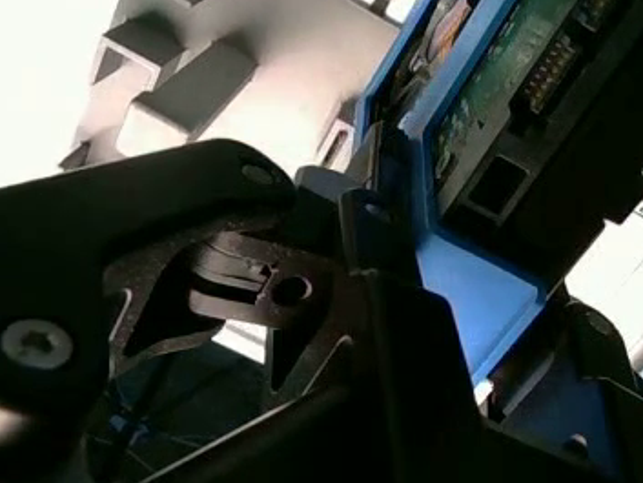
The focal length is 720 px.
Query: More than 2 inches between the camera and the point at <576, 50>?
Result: Yes.
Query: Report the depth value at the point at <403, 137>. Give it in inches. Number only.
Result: 6.3
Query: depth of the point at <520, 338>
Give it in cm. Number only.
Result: 13.3
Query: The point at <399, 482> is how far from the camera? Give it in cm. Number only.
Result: 7.0
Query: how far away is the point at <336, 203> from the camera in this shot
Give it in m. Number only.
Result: 0.124
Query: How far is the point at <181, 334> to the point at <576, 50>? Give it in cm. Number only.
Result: 7.5
